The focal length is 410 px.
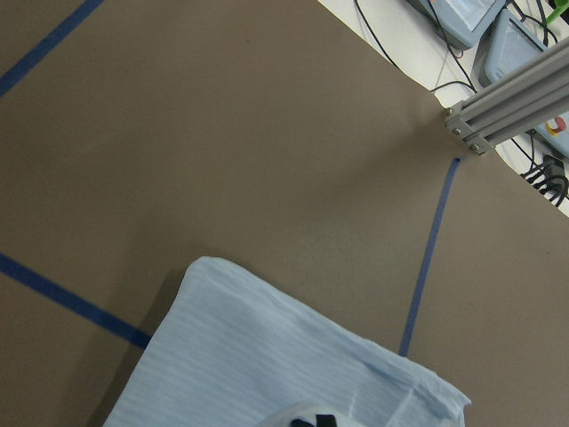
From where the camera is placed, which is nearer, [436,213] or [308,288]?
[308,288]

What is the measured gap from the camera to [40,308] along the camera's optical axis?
271 mm

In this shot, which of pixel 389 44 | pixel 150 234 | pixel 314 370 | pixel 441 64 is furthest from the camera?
pixel 441 64

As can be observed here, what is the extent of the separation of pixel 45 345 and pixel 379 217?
12.14 inches

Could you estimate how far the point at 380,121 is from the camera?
46.7cm

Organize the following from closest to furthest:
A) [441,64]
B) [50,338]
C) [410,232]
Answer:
[50,338]
[410,232]
[441,64]

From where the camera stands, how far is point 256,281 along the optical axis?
1.115 ft

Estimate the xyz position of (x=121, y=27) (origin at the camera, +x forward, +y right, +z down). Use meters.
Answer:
(0.354, -0.140, -0.162)

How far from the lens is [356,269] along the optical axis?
15.45 inches

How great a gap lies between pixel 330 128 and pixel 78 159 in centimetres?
23.9

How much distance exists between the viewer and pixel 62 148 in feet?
1.00

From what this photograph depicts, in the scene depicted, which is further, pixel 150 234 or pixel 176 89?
pixel 176 89

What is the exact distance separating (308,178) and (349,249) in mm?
79

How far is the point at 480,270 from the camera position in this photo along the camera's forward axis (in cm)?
47.2

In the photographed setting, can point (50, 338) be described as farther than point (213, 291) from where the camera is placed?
No

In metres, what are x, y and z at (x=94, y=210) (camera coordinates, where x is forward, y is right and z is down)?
(0.303, -0.139, -0.004)

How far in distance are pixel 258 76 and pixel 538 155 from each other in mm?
624

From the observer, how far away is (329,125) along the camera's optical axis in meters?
0.43

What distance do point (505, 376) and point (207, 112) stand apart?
0.41 metres

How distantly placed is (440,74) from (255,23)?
0.42 metres

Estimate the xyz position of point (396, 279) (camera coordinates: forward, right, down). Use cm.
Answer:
(41.3, 11.2, 6.4)

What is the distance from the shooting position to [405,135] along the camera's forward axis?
47.8cm

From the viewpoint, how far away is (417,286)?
16.64 inches
